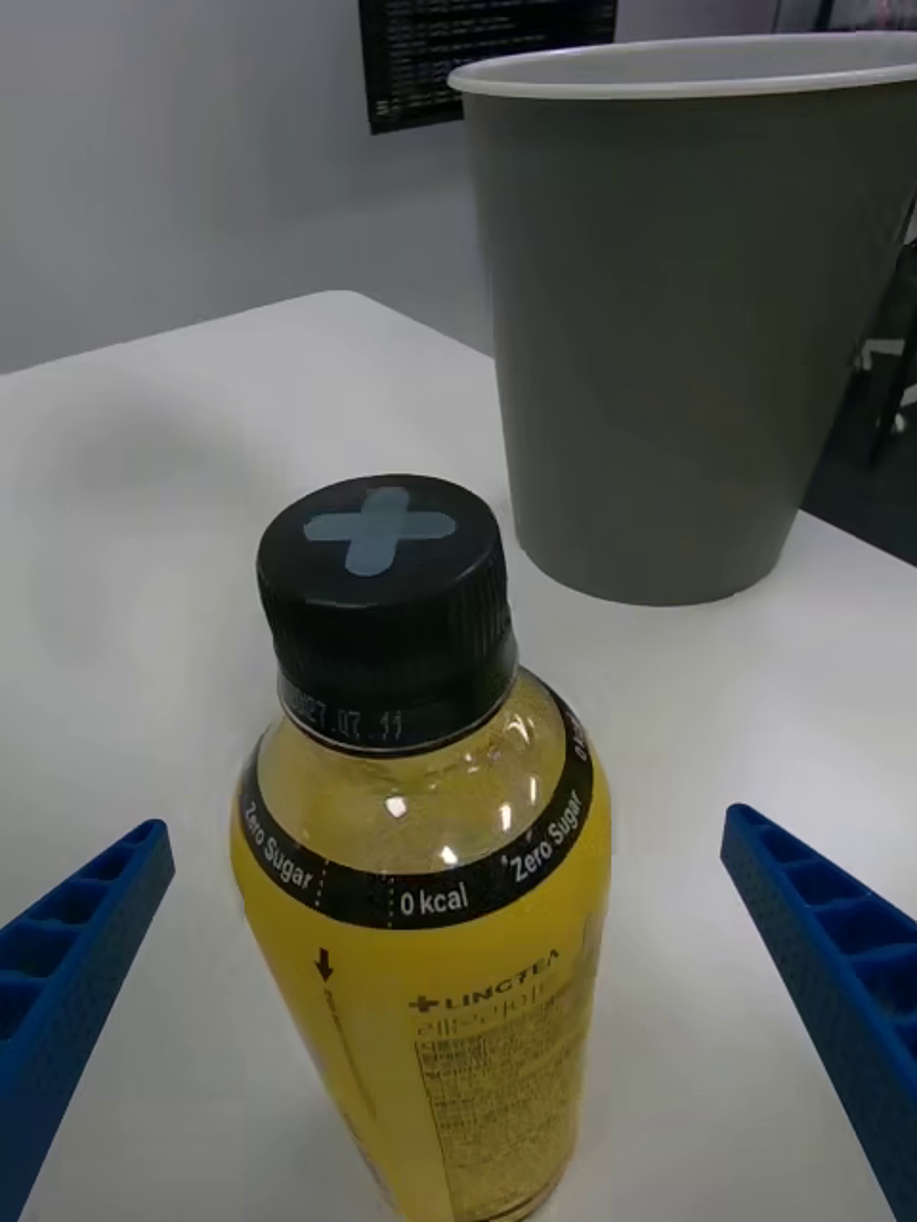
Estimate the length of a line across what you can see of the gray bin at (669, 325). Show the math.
Real span ~ 28.8 cm
Opposite edges: (681, 40), (713, 600)
Span in pixels = sqrt((713 - 681)**2 + (600 - 40)**2) = 561 px
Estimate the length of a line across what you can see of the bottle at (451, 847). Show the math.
Real span ~ 5.7 cm
Opposite edges: (232, 847), (610, 847)
Span in pixels = 610 - 232 = 378 px
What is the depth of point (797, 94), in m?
0.229
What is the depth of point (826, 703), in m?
0.336
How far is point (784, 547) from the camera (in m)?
0.427
